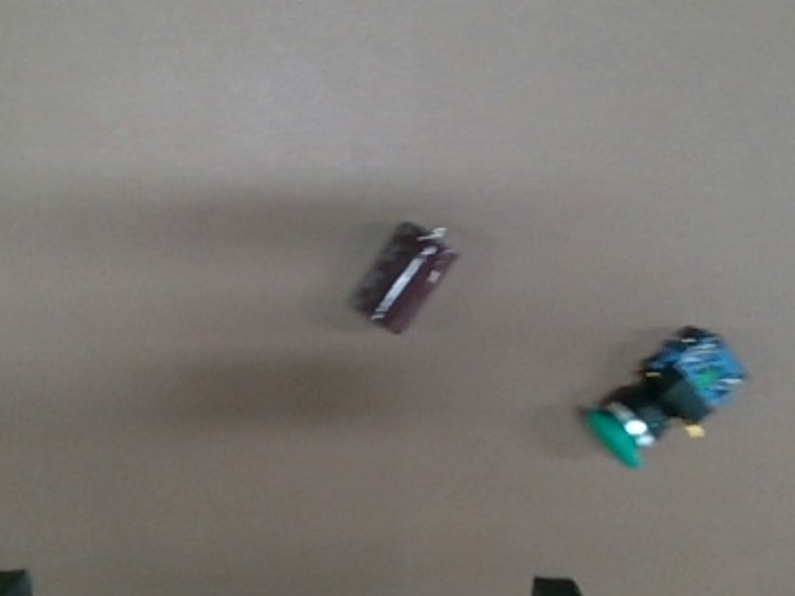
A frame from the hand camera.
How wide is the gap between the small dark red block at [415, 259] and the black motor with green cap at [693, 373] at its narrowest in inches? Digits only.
4.2
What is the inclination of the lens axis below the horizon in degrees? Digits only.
78
